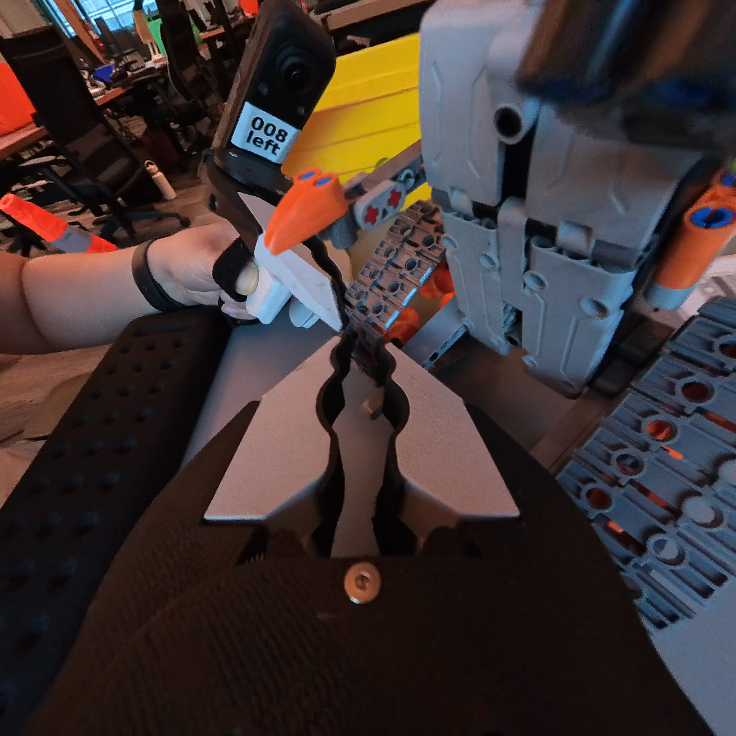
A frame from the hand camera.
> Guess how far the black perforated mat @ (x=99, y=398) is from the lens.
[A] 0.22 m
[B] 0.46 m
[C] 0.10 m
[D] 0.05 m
A
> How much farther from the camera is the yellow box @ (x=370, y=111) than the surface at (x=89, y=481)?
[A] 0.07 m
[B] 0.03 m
A
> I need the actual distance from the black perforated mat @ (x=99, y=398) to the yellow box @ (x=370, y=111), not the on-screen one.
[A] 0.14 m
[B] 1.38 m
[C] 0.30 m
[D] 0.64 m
C
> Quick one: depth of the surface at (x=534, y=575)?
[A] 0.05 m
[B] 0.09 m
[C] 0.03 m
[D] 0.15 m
A
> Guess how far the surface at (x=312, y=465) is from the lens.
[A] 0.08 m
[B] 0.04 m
A
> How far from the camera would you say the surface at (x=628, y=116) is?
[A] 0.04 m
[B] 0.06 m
A
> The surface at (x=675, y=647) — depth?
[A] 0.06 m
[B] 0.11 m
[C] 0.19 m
B
